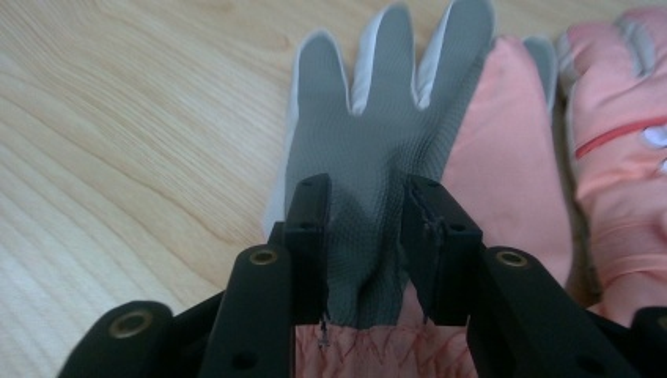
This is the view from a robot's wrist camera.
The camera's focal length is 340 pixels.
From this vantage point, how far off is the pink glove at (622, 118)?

0.134 meters

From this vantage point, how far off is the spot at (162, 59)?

0.174 meters

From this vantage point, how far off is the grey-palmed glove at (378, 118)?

0.126 meters

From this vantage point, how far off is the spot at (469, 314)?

0.075 meters

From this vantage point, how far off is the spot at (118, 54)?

0.174 meters

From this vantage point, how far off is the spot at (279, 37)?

0.184 meters

